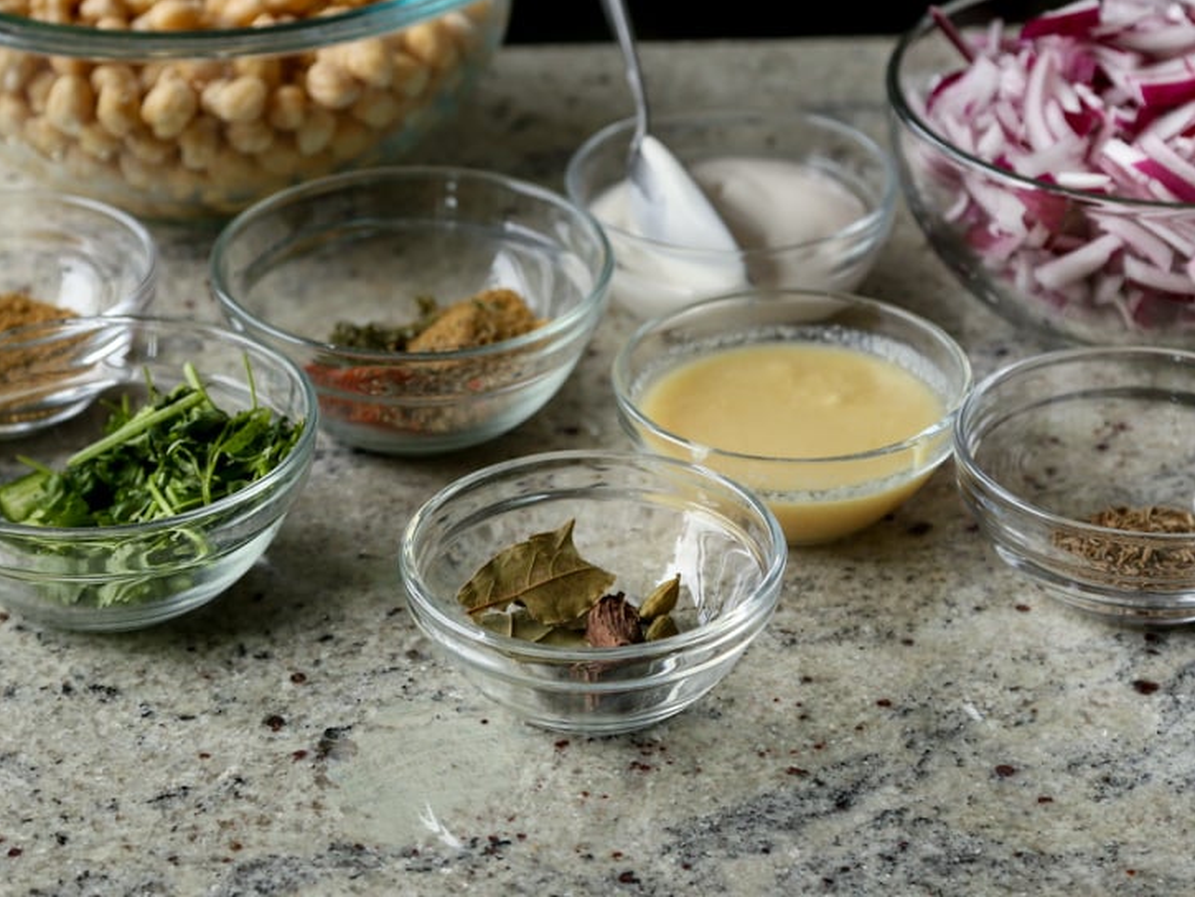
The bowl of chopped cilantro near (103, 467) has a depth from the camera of 815 millimetres.
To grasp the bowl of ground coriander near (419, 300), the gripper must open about 111 millimetres.
